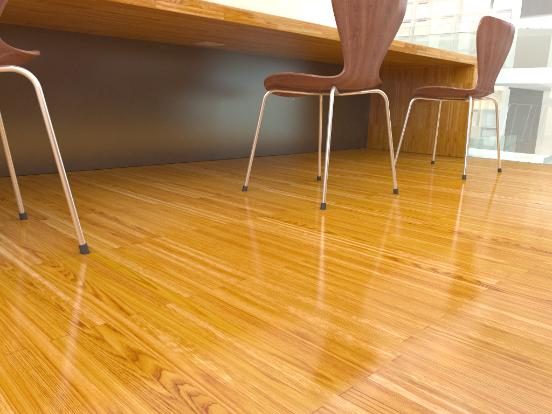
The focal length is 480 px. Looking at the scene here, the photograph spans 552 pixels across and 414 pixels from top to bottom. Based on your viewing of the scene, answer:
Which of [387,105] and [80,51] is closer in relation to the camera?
[387,105]

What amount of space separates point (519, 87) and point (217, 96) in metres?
1.78

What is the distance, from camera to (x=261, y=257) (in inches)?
38.4

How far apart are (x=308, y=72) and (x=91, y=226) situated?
203cm

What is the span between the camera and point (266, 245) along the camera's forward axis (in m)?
1.06

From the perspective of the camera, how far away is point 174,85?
2.27 m

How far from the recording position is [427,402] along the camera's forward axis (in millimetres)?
517

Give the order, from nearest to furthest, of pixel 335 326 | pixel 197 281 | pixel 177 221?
1. pixel 335 326
2. pixel 197 281
3. pixel 177 221

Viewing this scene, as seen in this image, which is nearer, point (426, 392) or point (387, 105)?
point (426, 392)

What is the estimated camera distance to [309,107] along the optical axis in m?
2.96

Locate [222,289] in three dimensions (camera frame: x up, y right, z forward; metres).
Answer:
(-0.14, -0.09, 0.81)

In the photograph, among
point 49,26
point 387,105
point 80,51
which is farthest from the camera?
point 80,51

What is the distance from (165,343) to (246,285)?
0.23 metres

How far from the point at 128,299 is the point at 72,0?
0.93m

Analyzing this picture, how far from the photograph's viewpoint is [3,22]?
5.60ft

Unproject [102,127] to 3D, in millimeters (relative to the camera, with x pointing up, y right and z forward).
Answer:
(341, -747, 2053)

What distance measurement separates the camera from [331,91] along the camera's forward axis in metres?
1.43

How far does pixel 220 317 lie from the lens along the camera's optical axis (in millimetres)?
703

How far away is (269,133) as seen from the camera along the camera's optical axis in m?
2.76

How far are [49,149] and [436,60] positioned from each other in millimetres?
2027

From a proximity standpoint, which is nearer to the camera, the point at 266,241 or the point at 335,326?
the point at 335,326

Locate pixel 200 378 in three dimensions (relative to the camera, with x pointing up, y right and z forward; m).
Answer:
(-0.20, -0.09, 0.55)

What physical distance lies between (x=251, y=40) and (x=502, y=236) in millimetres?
1297
